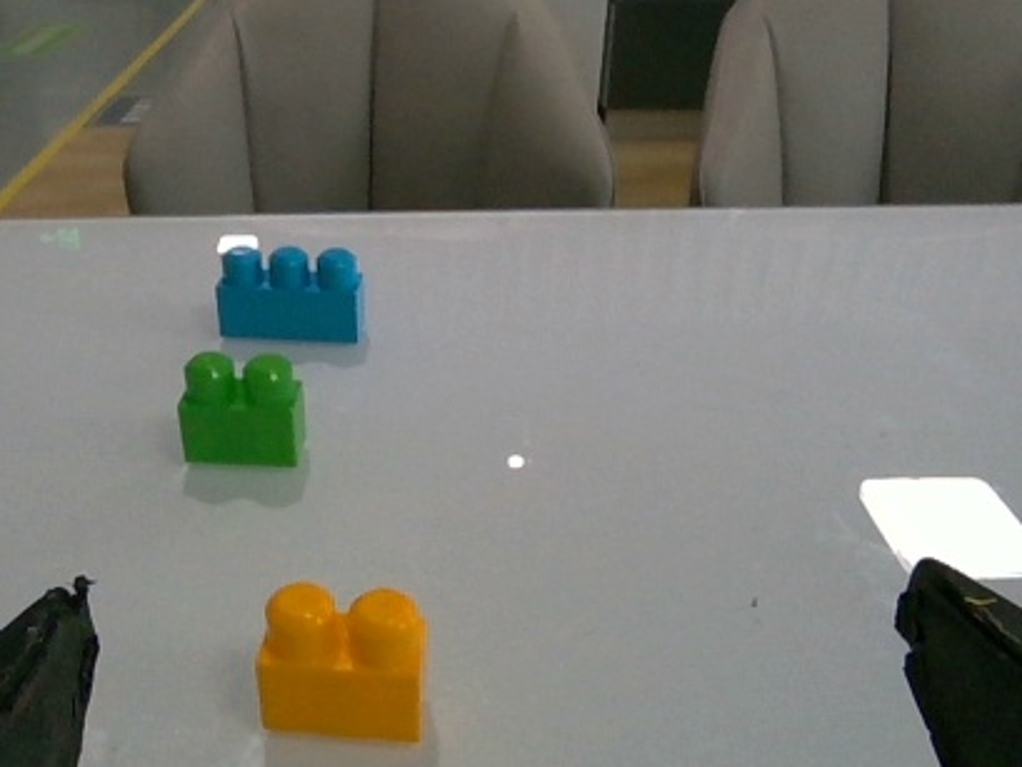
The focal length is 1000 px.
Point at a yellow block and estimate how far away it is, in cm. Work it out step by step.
Position in the image: (343, 660)
Edges: (258, 657), (422, 667)
Size in pixels = sqrt((422 - 258)^2 + (667 - 657)^2) = 164 px
True size: about 6.3 cm
Depth = focal length * true size / size in pixels = 1000 * 6.3 / 164 = 38.4 cm
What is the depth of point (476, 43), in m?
1.027
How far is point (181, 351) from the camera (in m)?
0.672
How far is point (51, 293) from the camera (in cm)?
75.5
